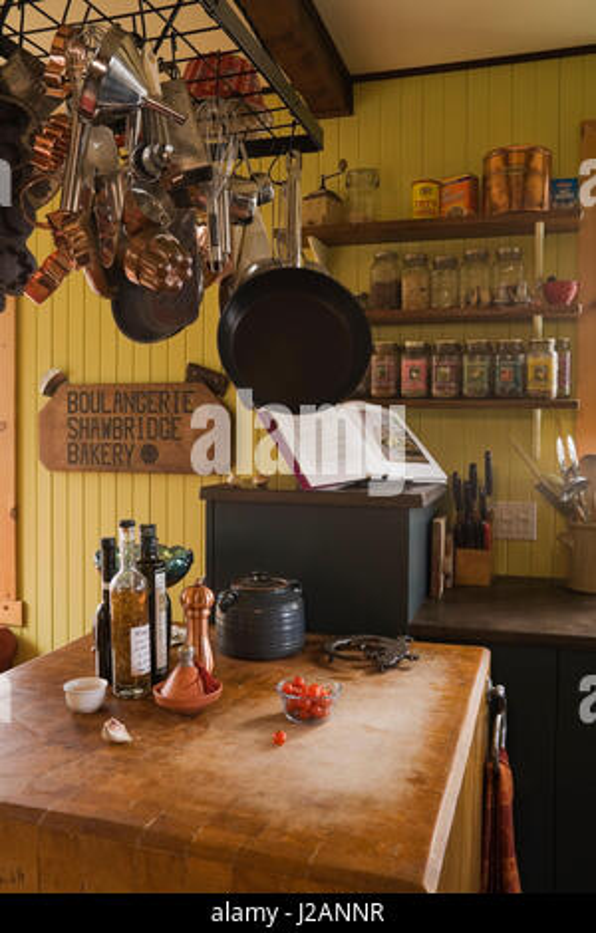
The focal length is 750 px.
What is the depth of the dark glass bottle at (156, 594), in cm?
148.2
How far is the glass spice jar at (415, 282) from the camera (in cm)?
268.0
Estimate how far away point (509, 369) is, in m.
2.543
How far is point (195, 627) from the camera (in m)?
1.530
